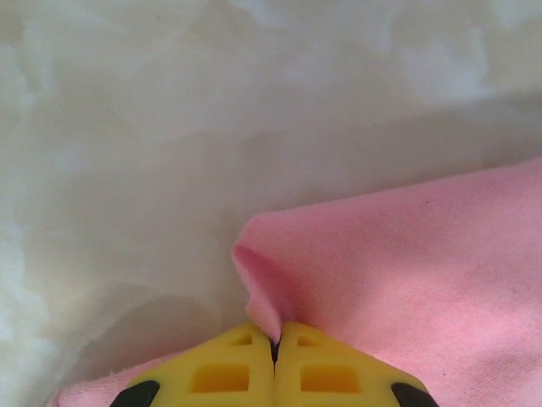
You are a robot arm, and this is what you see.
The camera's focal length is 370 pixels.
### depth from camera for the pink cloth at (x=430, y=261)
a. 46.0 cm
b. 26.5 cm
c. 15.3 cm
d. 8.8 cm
d

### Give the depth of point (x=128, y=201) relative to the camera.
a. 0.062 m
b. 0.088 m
b

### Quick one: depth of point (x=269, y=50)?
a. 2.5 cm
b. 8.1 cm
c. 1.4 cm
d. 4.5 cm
b

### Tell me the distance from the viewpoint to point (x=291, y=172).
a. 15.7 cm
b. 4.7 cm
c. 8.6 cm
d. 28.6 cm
c

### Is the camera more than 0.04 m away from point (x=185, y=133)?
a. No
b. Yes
b

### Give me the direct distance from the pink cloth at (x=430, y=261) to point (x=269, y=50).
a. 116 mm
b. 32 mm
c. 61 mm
c

